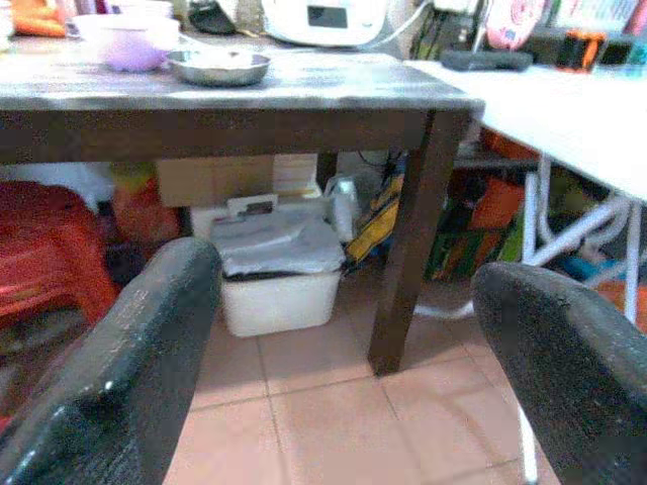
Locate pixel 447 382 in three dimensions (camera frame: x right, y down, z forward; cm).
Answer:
(30.9, 36.5, 106.0)

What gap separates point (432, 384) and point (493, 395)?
0.154 m

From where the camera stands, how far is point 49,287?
708mm

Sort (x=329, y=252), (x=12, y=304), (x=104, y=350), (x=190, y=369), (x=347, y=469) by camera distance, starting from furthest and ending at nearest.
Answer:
(x=329, y=252)
(x=347, y=469)
(x=12, y=304)
(x=190, y=369)
(x=104, y=350)

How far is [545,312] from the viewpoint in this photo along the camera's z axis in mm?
77

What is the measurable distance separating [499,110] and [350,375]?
71.5cm

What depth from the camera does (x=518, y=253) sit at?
1326mm

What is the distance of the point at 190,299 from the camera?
8.0 cm

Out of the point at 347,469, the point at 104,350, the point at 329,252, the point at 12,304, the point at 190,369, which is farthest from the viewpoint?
the point at 329,252

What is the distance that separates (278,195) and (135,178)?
38.1 cm

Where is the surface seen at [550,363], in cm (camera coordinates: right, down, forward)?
(4.1, 2.3, 7.6)

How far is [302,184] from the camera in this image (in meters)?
1.232

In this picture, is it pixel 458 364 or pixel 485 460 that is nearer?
pixel 485 460

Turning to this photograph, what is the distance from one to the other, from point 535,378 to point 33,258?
2.626ft

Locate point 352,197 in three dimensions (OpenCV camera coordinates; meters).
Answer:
(0.075, -0.130, 1.234)

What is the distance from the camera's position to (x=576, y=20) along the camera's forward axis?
1015 millimetres

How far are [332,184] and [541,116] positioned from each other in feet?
2.407

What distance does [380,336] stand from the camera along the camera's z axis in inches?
39.52

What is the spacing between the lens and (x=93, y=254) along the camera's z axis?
30.16 inches

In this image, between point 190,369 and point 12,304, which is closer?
point 190,369

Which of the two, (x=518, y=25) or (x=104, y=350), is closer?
(x=104, y=350)

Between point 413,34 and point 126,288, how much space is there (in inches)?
52.13

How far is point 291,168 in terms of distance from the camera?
1.188 m
